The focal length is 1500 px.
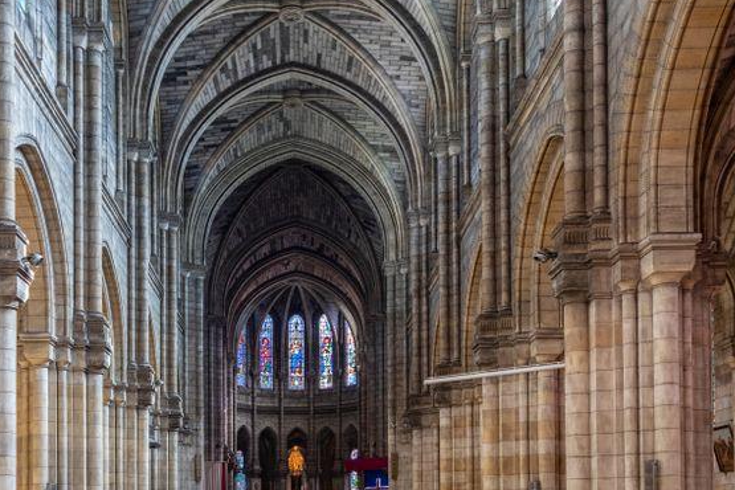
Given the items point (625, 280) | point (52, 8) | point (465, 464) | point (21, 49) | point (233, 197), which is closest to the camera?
point (625, 280)

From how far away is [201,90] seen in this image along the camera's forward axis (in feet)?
171

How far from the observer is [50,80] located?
103 ft

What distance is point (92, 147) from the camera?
34599mm

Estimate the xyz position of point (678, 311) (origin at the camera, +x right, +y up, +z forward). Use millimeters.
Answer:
(4253, -913, 20856)

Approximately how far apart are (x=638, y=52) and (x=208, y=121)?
3497cm

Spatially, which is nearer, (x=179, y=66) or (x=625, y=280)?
(x=625, y=280)

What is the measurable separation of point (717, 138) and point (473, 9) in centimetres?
1804

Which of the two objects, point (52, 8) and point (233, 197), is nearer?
point (52, 8)

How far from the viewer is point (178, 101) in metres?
52.2

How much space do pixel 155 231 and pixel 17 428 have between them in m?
23.3

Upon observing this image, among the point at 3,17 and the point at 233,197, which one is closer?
the point at 3,17

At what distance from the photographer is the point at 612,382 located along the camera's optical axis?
2333cm

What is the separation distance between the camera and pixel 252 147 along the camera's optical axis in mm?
62001

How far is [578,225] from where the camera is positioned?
76.2 ft

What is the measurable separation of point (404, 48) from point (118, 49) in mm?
11776

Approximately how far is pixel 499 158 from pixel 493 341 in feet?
13.9

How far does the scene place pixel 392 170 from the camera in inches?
2366

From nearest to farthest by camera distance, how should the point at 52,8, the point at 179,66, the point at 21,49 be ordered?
the point at 21,49
the point at 52,8
the point at 179,66

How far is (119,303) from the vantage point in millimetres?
41606

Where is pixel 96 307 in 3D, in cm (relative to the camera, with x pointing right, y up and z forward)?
(-612, -142, 3354)

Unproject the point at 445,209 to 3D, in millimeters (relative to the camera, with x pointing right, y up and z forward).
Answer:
(2392, 1081, 46253)

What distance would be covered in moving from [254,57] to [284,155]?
10.3 m
